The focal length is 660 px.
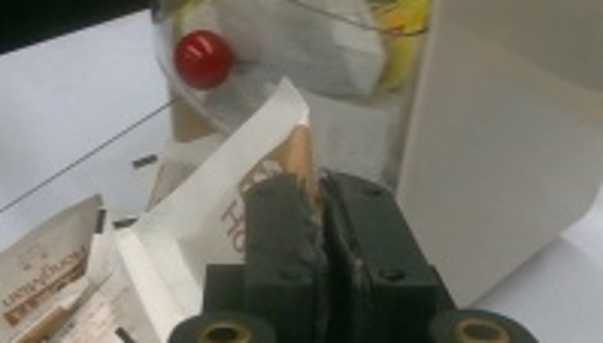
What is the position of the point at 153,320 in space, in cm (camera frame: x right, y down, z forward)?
(-4.7, 4.6, 20.2)

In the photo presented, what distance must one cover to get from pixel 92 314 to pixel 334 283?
0.159 metres

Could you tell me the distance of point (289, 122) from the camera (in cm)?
12.9

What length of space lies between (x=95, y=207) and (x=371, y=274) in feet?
0.631

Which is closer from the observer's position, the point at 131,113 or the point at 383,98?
the point at 383,98

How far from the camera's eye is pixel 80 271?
260 mm

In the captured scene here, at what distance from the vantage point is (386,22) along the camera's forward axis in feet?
0.550

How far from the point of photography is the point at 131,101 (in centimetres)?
41.2

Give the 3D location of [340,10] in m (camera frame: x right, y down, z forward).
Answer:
(0.009, -0.038, 0.159)

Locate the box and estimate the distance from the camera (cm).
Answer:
(519, 13), 17.5 cm

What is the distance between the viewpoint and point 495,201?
9.19 inches

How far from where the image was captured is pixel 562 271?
1.043 ft

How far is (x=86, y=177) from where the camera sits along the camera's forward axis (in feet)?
0.818

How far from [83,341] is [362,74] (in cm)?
13.2

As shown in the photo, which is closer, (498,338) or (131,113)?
(498,338)

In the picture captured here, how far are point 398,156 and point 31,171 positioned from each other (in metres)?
0.251

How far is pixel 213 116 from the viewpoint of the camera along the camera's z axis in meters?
0.215

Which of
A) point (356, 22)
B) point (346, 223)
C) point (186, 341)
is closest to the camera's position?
point (186, 341)

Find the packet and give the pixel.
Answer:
(246, 180)
